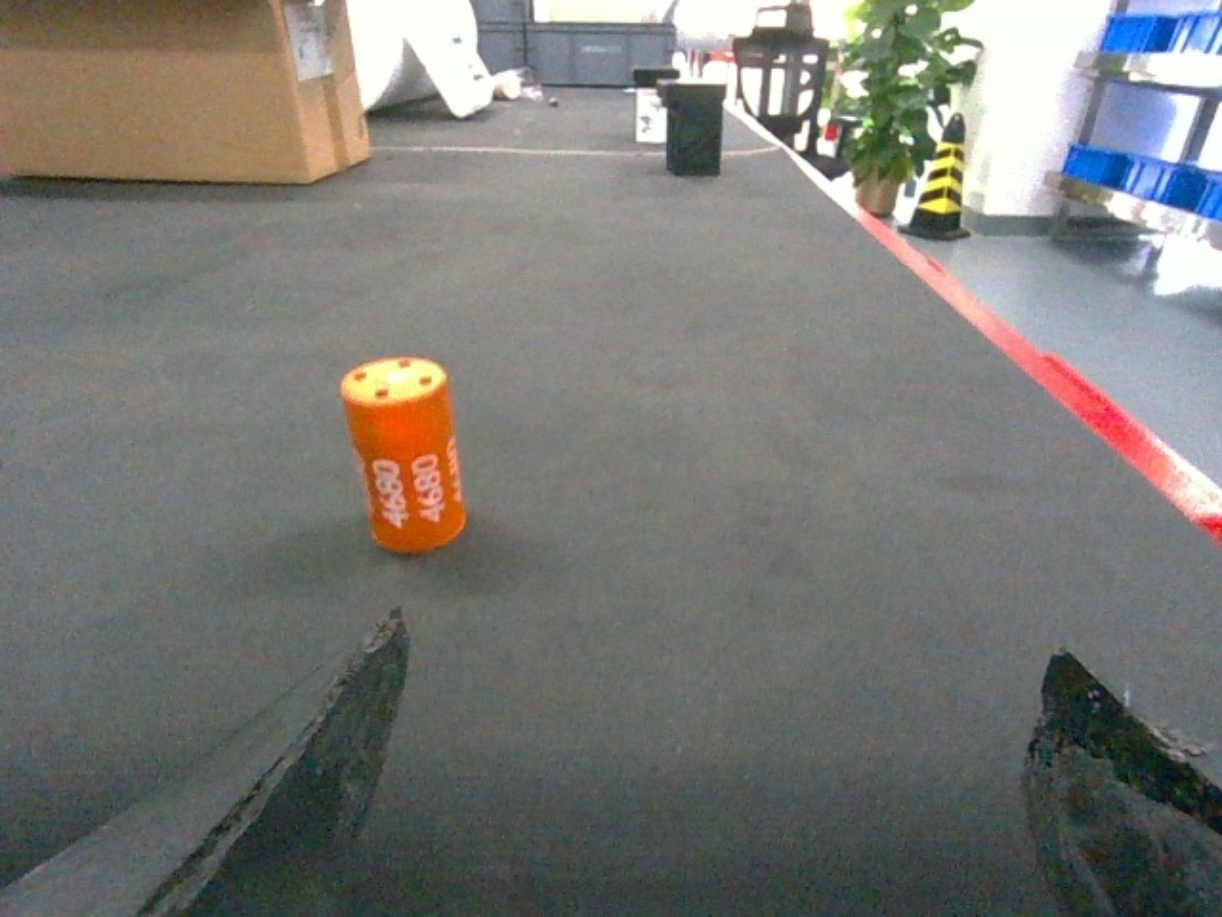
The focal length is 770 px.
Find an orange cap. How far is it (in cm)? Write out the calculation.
Location: (405, 457)
Edge pixels: (389, 357), (421, 553)
Size in pixels = √((421 - 389)² + (553 - 357)²) = 199 px
Actual size ≈ 9.2 cm
Depth = focal length · actual size / size in pixels = 770 · 9.2 / 199 = 35.6 cm
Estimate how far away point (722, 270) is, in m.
0.785
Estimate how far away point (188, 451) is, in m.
0.442
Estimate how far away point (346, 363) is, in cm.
55.7
